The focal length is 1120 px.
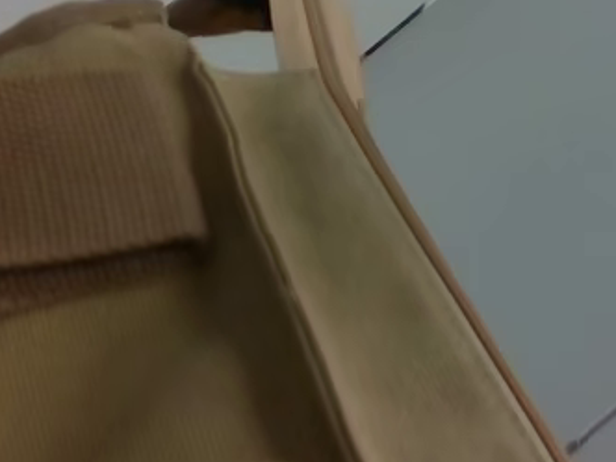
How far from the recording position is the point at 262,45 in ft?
2.80

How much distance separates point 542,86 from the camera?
0.74 meters

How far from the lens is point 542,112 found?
2.390ft

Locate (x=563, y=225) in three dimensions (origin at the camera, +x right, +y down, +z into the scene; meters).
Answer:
(0.152, -0.003, 0.664)

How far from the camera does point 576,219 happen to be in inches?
26.01

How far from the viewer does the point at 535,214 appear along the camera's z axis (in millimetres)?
681

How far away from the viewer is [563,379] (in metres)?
0.60

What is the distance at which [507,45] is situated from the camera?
787 millimetres

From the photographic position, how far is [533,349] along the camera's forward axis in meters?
0.62

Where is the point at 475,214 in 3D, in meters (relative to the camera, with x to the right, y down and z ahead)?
(0.107, -0.010, 0.711)

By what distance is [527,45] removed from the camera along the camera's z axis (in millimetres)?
774
